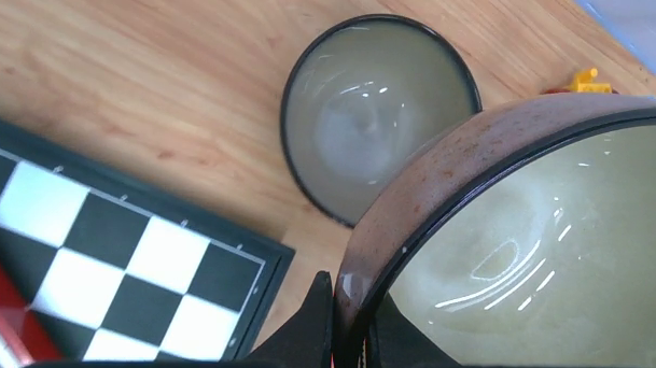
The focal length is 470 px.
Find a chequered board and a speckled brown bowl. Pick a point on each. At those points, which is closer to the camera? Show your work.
Chequered board: at (147, 284), depth ≈ 26.8 cm
Speckled brown bowl: at (531, 127), depth ≈ 9.9 cm
Comparison: 9.9 < 26.8
Answer: speckled brown bowl
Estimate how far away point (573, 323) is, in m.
0.170
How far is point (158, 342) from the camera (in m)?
0.273
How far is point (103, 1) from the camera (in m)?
0.266
